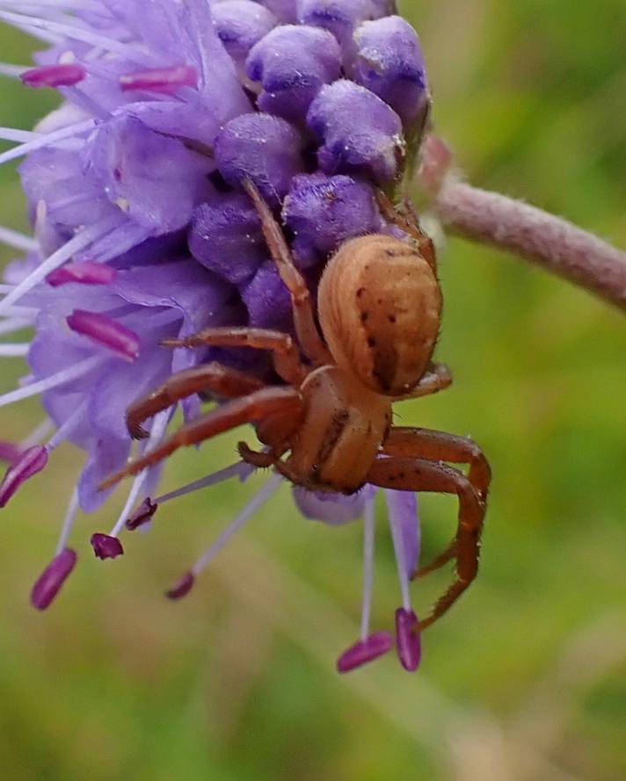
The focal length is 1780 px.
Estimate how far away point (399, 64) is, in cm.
4.4
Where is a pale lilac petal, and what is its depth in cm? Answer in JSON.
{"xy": [406, 524], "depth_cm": 4.9}
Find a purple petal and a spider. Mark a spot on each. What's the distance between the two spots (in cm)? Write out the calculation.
Purple petal: pixel (148, 174), depth ≈ 4.2 cm
Spider: pixel (340, 384), depth ≈ 4.5 cm
Difference across the image ≈ 0.7 cm
Depth difference = 4.5 - 4.2 = 0.3 cm
Straight-line distance = √(difference across the image² + depth difference²) = √(0.7² + 0.3²) = 0.8 cm
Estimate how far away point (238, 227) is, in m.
0.043
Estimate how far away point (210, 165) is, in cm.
4.4
